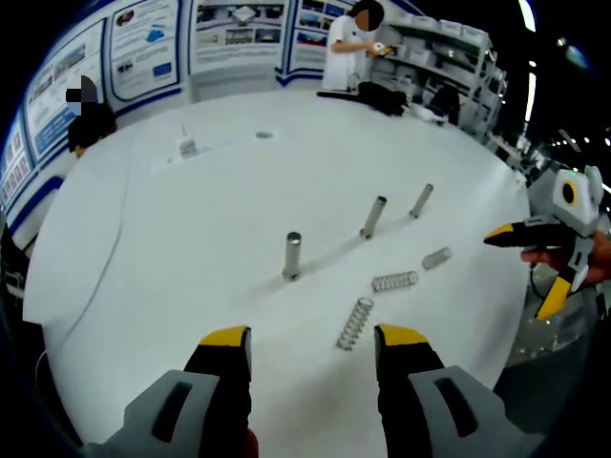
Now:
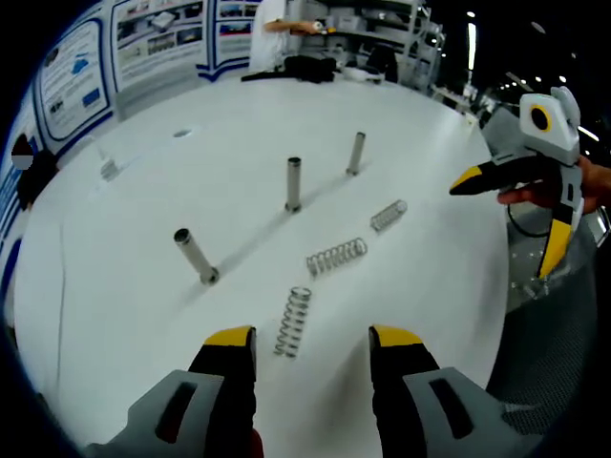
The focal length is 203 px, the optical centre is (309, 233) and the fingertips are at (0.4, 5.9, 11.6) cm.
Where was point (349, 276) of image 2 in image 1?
[401, 299]
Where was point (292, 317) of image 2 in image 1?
[355, 320]
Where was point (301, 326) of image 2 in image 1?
[360, 328]
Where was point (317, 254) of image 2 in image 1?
[382, 276]
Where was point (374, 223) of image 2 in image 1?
[425, 262]
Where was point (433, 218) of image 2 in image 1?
[470, 266]
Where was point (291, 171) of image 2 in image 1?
[376, 207]
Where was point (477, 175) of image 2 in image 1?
[509, 231]
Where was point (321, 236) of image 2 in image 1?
[386, 263]
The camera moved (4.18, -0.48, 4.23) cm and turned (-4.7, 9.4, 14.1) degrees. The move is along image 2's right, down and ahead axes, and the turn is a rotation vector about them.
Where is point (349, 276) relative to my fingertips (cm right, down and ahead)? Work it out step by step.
Match in image 1: (401, 299)
Lens distortion: too large to triangulate
Estimated depth ~ 16.3 cm
Right of the camera ~ 3.4 cm
Down from the camera ~ 3.5 cm
From the fingertips = (right, down, depth) - fingertips = (3.4, 3.5, 16.3) - (0.4, 5.9, 11.6) = (3.0, -2.4, 4.7) cm
Between the fingers? no
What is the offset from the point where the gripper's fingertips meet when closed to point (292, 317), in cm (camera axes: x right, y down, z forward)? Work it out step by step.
Match in image 1: (355, 320)
Lens distortion: too large to triangulate
Estimated depth ~ 13.8 cm
Right of the camera ~ -1.2 cm
Down from the camera ~ 6.1 cm
From the fingertips = (right, down, depth) - fingertips = (-1.2, 6.1, 13.8) - (0.4, 5.9, 11.6) = (-1.6, 0.2, 2.2) cm
Between the fingers? no
